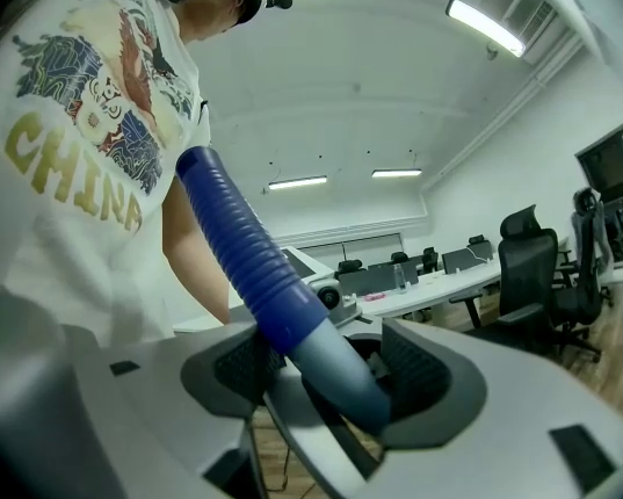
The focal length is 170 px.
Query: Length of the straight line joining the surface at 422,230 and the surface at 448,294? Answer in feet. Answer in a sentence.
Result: They're about 14.2 ft apart.
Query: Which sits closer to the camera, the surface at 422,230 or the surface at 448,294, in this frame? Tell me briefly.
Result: Should be the surface at 448,294.
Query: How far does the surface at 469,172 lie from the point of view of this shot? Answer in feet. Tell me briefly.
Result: Estimated at 9.0 ft.
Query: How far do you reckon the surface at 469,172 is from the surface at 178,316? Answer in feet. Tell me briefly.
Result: Close to 17.9 ft.
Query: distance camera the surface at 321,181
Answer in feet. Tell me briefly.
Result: Close to 11.5 ft.
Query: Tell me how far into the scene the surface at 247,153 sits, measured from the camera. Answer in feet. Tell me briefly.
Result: Looks like 10.7 ft.
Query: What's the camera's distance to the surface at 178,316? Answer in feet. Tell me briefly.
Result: Depth: 4.9 ft.
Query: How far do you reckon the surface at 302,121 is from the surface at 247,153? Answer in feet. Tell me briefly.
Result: ~4.5 ft
